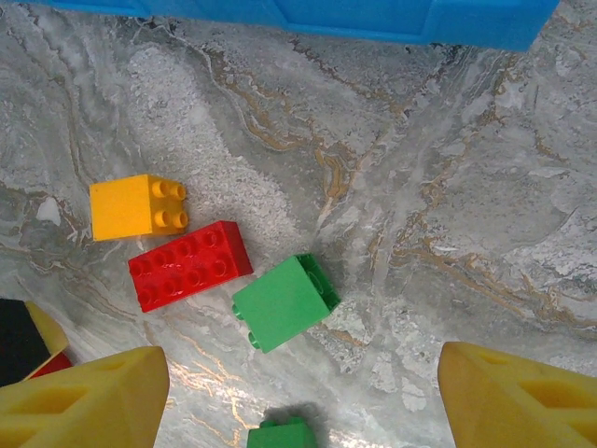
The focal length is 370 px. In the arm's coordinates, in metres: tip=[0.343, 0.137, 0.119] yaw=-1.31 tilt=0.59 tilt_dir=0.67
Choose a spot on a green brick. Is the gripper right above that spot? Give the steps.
Green brick: at (286, 301)
Where the gripper would land: (353, 308)
Gap right in the picture ~ -0.026 m
Gap up in the picture ~ 0.007 m
Picture right, in the arm's axes = (cos(yaw), sin(yaw)) = (cos(-1.31), sin(-1.31)) = (0.258, -0.966)
Picture up, in the arm's axes = (-sin(yaw), cos(yaw)) = (0.966, 0.258)
Move = gap right * picture right + gap up * picture up = -0.026 * (0.258, -0.966) + 0.007 * (0.966, 0.258) = (0.000, 0.027) m
Target = tip + move = (0.343, 0.137) + (0.000, 0.027) = (0.343, 0.164) m
Distance to move = sqrt(0.000**2 + 0.027**2) = 0.027 m
Lined up (within 0.02 m)? 0.027 >= 0.02, so no
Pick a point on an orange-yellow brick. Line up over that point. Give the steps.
Orange-yellow brick: at (135, 205)
Where the gripper would land: (353, 308)
Gap right in the picture ~ -0.108 m
Gap up in the picture ~ 0.056 m
Picture right, in the arm's axes = (cos(yaw), sin(yaw)) = (cos(-1.31), sin(-1.31)) = (0.258, -0.966)
Picture up, in the arm's axes = (-sin(yaw), cos(yaw)) = (0.966, 0.258)
Move = gap right * picture right + gap up * picture up = -0.108 * (0.258, -0.966) + 0.056 * (0.966, 0.258) = (0.026, 0.119) m
Target = tip + move = (0.343, 0.137) + (0.026, 0.119) = (0.369, 0.256) m
Distance to move = sqrt(0.026**2 + 0.119**2) = 0.122 m
Lined up already (within 0.02 m)? 0.122 >= 0.02, so no
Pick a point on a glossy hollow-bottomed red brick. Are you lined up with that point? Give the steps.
Glossy hollow-bottomed red brick: at (201, 260)
Where the gripper would land: (353, 308)
Gap right in the picture ~ -0.078 m
Gap up in the picture ~ 0.027 m
Picture right, in the arm's axes = (cos(yaw), sin(yaw)) = (cos(-1.31), sin(-1.31)) = (0.258, -0.966)
Picture up, in the arm's axes = (-sin(yaw), cos(yaw)) = (0.966, 0.258)
Move = gap right * picture right + gap up * picture up = -0.078 * (0.258, -0.966) + 0.027 * (0.966, 0.258) = (0.006, 0.082) m
Target = tip + move = (0.343, 0.137) + (0.006, 0.082) = (0.349, 0.219) m
Distance to move = sqrt(0.006**2 + 0.082**2) = 0.082 m
Lined up (within 0.02 m)? 0.082 >= 0.02, so no
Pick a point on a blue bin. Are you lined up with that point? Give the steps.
Blue bin: at (496, 23)
Where the gripper would land: (353, 308)
Gap right in the picture ~ 0.066 m
Gap up in the picture ~ 0.115 m
Picture right, in the arm's axes = (cos(yaw), sin(yaw)) = (cos(-1.31), sin(-1.31)) = (0.258, -0.966)
Picture up, in the arm's axes = (-sin(yaw), cos(yaw)) = (0.966, 0.258)
Move = gap right * picture right + gap up * picture up = 0.066 * (0.258, -0.966) + 0.115 * (0.966, 0.258) = (0.128, -0.034) m
Target = tip + move = (0.343, 0.137) + (0.128, -0.034) = (0.471, 0.103) m
Distance to move = sqrt(0.128**2 + (-0.034)**2) = 0.132 m
Lined up (within 0.02 m)? 0.132 >= 0.02, so no
